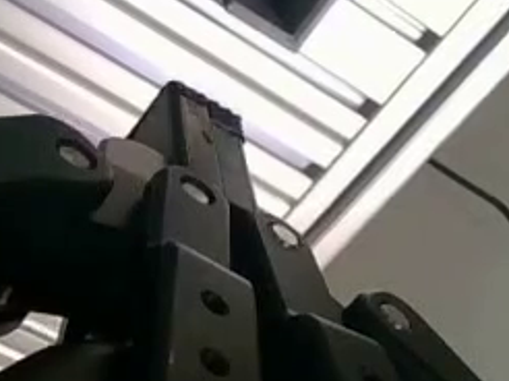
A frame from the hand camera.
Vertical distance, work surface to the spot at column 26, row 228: 0.25 meters.
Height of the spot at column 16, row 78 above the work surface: 0.00 meters.
